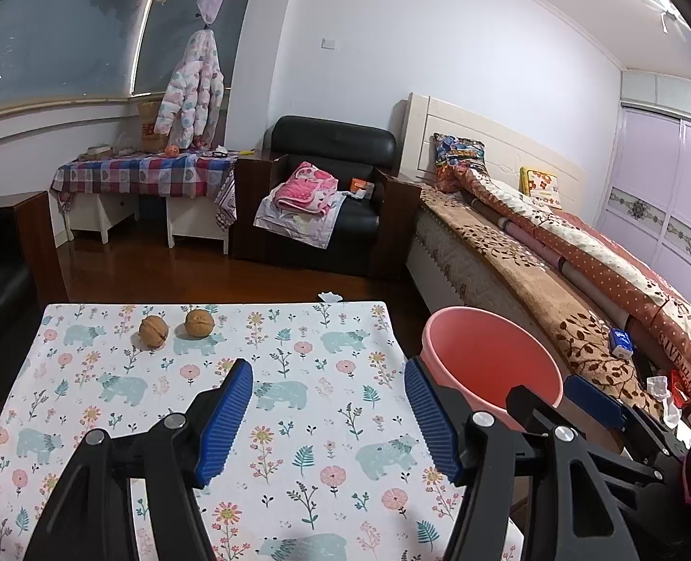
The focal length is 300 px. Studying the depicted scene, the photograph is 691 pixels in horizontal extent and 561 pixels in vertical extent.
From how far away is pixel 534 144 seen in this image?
1.813 m

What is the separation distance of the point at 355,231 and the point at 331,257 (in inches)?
7.41

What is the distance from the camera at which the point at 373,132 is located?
5.865 feet

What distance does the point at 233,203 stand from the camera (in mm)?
1342

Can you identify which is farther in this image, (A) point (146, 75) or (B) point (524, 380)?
(A) point (146, 75)

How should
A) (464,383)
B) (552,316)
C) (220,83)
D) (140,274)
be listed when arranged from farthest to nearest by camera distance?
(220,83)
(140,274)
(552,316)
(464,383)

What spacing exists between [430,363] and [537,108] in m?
2.545

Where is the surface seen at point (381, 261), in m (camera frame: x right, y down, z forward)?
(0.185, -0.099, 1.526)

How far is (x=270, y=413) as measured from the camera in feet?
0.864

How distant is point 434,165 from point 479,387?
174.8 cm

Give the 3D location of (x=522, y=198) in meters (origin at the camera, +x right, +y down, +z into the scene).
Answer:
(1.151, -0.537, 1.617)

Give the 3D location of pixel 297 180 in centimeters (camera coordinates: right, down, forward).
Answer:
(-24.3, -51.7, 145.9)

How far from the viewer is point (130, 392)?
230mm

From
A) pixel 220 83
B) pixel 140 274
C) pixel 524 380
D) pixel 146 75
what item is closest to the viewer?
pixel 524 380

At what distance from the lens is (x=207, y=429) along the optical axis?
0.070 m

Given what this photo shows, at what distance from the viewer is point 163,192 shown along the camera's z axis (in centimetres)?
129.3

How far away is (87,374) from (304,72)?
2096 mm

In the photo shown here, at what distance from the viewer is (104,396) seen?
0.212 m

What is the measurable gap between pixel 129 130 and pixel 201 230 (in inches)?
52.04

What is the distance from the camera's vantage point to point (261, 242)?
1461mm

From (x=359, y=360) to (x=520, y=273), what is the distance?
627mm

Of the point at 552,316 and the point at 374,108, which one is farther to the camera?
the point at 374,108

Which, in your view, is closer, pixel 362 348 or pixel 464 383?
pixel 362 348
